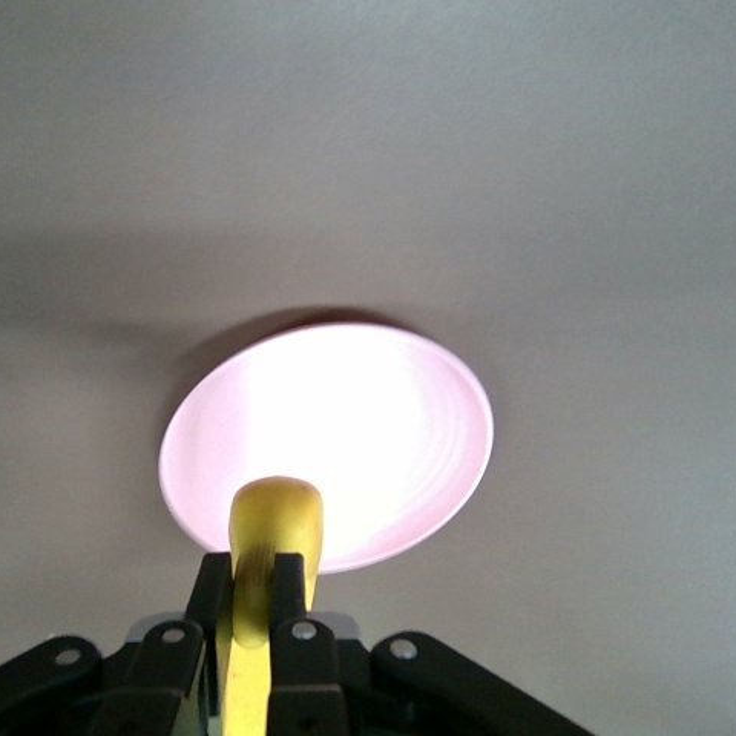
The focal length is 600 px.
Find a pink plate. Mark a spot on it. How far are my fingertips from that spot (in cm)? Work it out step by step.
Where the fingertips would meet: pixel (252, 586), depth ≈ 16.4 cm
Pink plate: pixel (368, 413), depth ≈ 34.9 cm
Forward = object depth − fingertip depth = 34.9 − 16.4 = 18.5 cm
Right of the fingertips ≈ 5.6 cm
Down from the fingertips ≈ -3.5 cm
Total distance = √(forward² + right² + down²) = √(18.5² + 5.6² + (-3.5)²) = 19.6 cm
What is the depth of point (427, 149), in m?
0.272
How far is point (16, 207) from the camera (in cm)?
27.0
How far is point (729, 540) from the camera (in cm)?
47.5
